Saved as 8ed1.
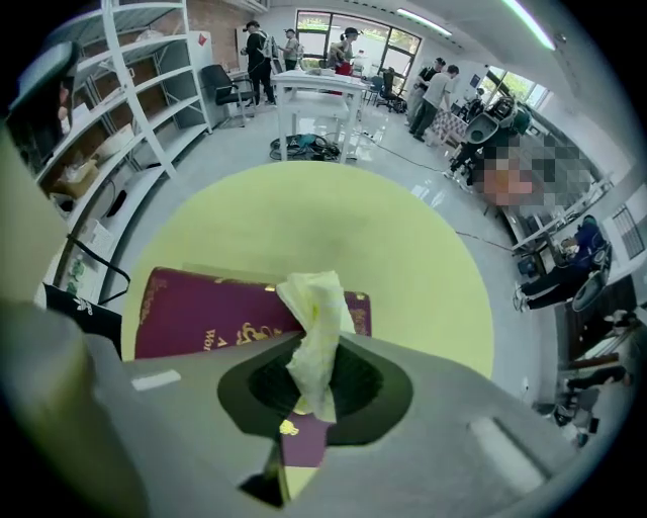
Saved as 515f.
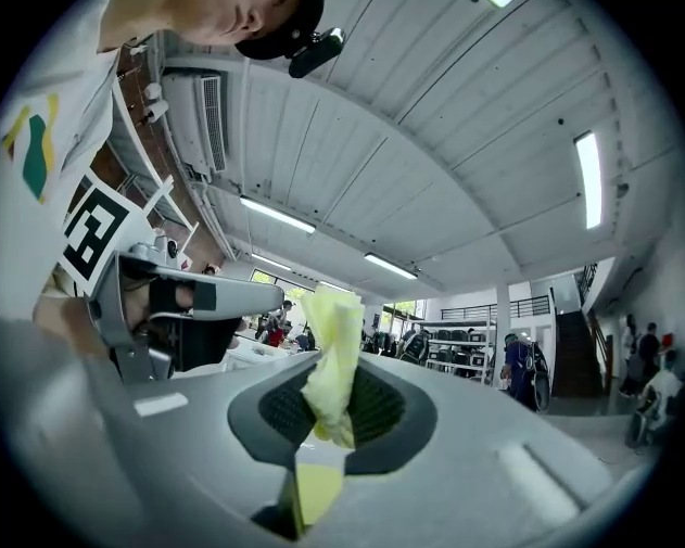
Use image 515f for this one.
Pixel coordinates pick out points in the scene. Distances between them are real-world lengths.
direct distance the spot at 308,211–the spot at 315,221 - 21.7 cm
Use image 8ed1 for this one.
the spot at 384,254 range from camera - 20.5 cm
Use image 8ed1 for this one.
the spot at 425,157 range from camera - 183.4 cm
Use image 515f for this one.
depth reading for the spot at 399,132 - 100.3 cm
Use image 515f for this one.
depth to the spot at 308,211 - 247.7 cm
